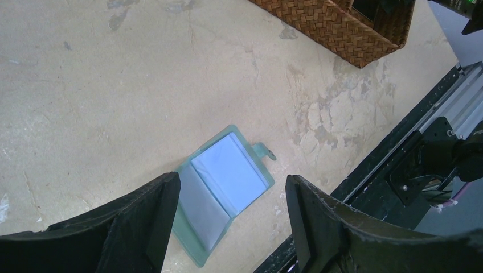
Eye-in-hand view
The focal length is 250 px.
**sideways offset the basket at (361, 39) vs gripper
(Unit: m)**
Right by 0.183 metres.

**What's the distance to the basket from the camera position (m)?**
0.369 metres.

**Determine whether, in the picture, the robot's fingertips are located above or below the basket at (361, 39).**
Below.

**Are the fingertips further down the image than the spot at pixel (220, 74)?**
Yes.

